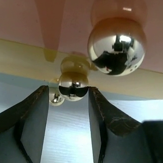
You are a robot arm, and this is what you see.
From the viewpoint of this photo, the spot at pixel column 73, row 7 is 7.6 centimetres away.
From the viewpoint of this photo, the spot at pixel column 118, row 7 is 7.3 centimetres away.
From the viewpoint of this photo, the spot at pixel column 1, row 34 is 10.2 centimetres away.
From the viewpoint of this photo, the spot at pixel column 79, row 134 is 27.9 centimetres away.
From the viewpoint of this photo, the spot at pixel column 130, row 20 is 7.6 centimetres away.
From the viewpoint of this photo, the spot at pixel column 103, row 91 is 18.9 centimetres away.
